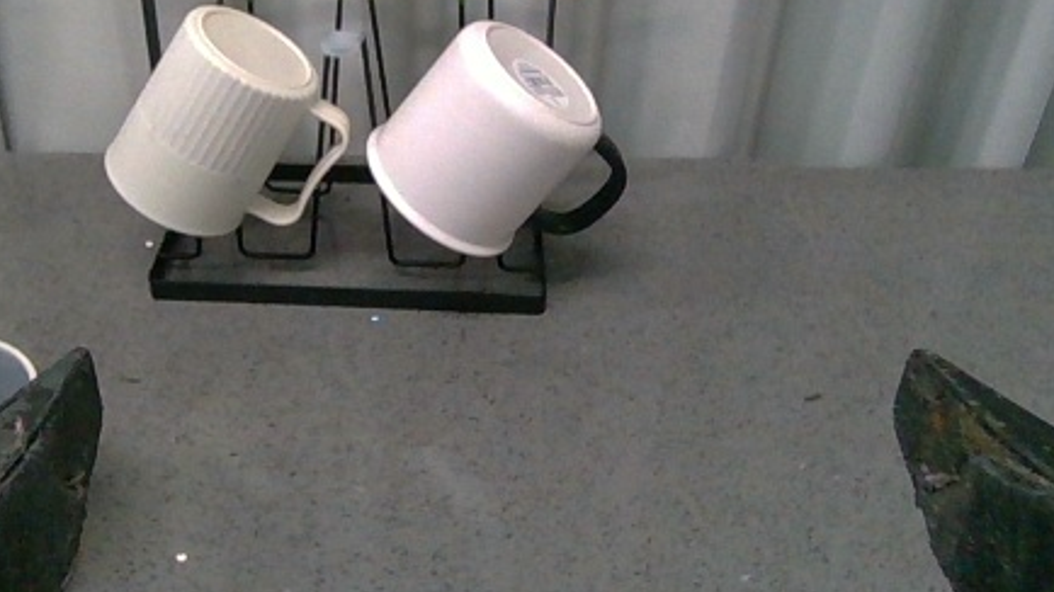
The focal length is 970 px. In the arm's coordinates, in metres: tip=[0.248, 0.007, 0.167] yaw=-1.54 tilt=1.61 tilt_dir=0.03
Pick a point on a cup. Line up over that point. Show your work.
Cup: at (229, 95)
Going straight down, the gripper lands: below the picture
Offset right in the picture: about -0.094 m
Offset up in the picture: about 0.344 m
Picture right, in the arm's axes = (cos(yaw), sin(yaw)) = (cos(-1.54), sin(-1.54)) = (0.031, -1.000)
Picture up, in the arm's axes = (-sin(yaw), cos(yaw)) = (1.000, 0.031)
Move = offset right * picture right + offset up * picture up = -0.094 * (0.031, -1.000) + 0.344 * (1.000, 0.031) = (0.341, 0.105) m
Target = tip + move = (0.248, 0.007) + (0.341, 0.105) = (0.589, 0.112) m
Distance to move = sqrt(0.341^2 + 0.105^2) = 0.357 m
Lined up before the move (within 0.02 m)? 0.357 >= 0.02, so no
